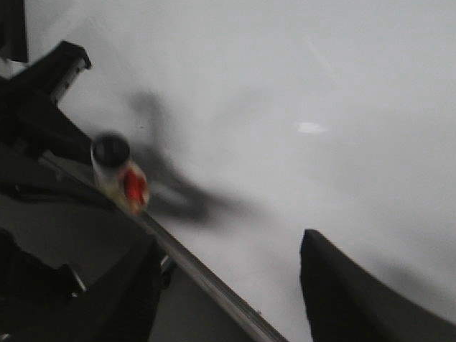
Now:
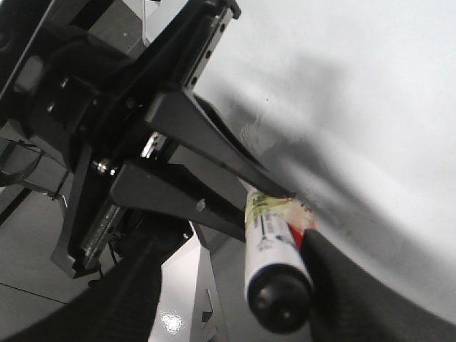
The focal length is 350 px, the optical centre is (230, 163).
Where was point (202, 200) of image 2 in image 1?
moved
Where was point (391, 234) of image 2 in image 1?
[252, 212]
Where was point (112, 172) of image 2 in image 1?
out of view
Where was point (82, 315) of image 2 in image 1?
on the gripper
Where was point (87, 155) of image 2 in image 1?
moved
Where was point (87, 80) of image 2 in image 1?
out of view
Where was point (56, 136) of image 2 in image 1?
moved
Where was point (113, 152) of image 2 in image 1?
out of view
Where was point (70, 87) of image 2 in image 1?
out of view
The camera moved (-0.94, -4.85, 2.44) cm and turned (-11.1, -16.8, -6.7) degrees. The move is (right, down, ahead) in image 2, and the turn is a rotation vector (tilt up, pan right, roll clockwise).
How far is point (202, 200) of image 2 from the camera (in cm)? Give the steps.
In image 1: it moved, so can't triangulate
Depth by eye ~ 17.4 cm
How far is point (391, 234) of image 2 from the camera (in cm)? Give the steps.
In image 1: (252, 212)
Lens distortion: small
Corrected for the turn = (252, 212) rotated by (11.1, 16.8, 6.7) degrees = (357, 153)
Shift in y = 153 - 234 = -81 px
Pixels from centre = 153 - 163 = -10 px
Depth = (focal length * move down - pixels from centre * move ahead) / shift = (350 * (-4.85) - (-10) * 2.44) / (-81) = (-1697.5 - (-24.4)) / (-81) = -1673.1 / (-81) = 20.7 cm
